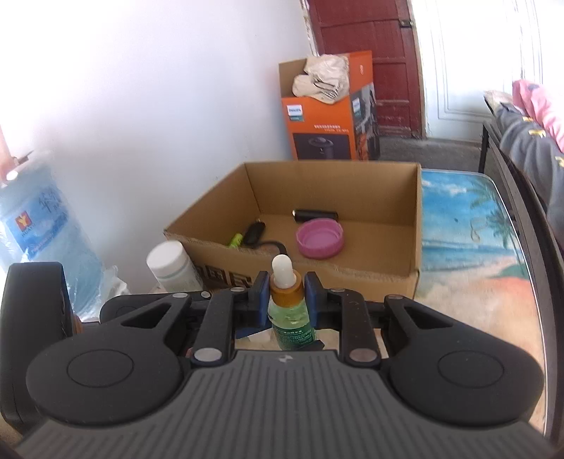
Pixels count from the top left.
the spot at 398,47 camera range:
154 cm
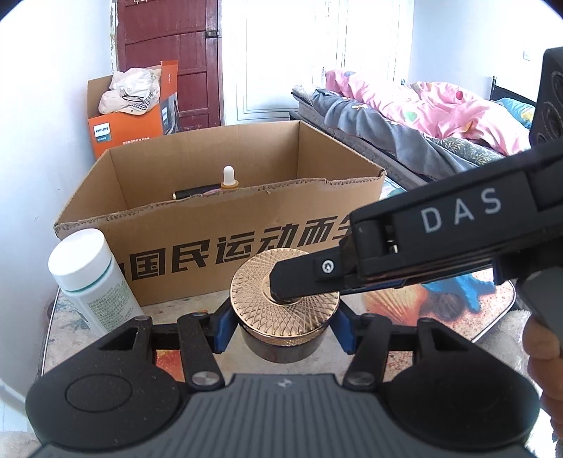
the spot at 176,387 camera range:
5 cm
